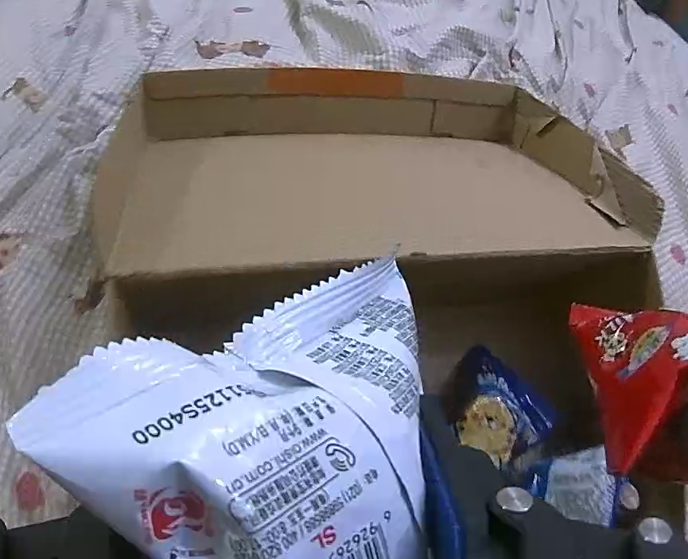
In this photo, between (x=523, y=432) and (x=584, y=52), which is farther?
(x=584, y=52)

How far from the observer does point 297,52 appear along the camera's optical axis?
48.0cm

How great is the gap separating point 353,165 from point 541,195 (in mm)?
116

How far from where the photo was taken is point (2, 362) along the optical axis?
0.265m

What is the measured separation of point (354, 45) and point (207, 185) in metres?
0.315

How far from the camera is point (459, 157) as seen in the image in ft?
1.066

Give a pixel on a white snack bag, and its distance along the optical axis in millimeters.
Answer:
[258, 472], 68 millimeters

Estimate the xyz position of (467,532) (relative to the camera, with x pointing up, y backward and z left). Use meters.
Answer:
(-0.041, -0.071, -0.021)

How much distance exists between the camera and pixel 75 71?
405 mm

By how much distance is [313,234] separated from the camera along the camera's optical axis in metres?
0.206

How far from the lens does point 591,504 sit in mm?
212

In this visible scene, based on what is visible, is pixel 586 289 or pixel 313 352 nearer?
pixel 313 352

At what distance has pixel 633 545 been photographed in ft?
0.206

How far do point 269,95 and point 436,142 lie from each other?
5.03 inches

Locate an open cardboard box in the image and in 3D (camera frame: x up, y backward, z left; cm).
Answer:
[361,242], at (1.6, -20.5, -0.7)

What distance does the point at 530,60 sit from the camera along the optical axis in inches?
21.39

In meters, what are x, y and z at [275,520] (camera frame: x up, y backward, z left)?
(-0.035, -0.065, 0.010)

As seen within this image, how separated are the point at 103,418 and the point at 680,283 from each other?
0.485 metres

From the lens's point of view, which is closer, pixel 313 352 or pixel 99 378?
pixel 99 378
